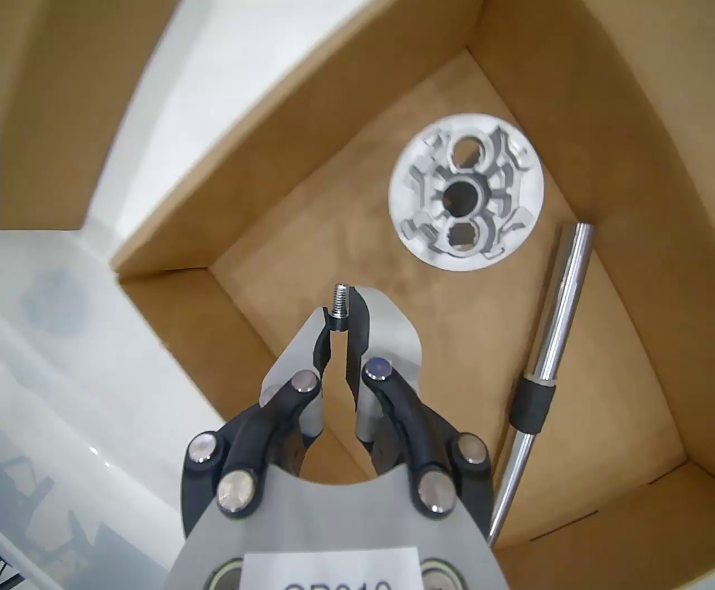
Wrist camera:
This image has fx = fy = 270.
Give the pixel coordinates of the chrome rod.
(x=558, y=301)
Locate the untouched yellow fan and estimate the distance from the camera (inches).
not in frame
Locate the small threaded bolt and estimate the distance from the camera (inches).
(x=339, y=303), 5 inches
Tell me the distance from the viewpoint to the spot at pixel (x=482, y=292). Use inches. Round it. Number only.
6
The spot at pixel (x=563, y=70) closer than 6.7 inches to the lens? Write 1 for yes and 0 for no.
1
